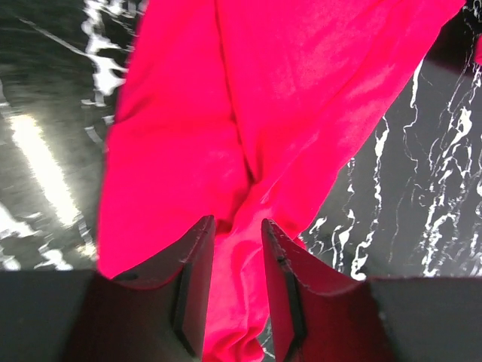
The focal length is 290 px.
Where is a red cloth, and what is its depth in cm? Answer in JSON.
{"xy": [251, 98], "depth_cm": 20.9}
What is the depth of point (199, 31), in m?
0.185
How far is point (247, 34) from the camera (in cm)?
19.1
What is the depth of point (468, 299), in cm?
3.2
